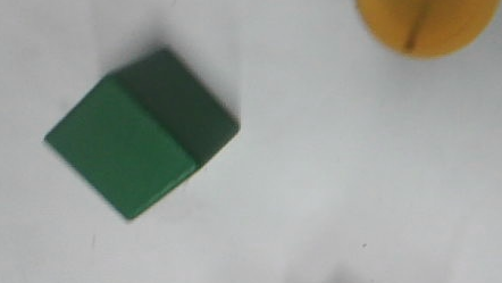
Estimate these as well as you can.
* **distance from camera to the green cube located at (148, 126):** 8.3 inches
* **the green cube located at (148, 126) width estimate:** 2.4 inches
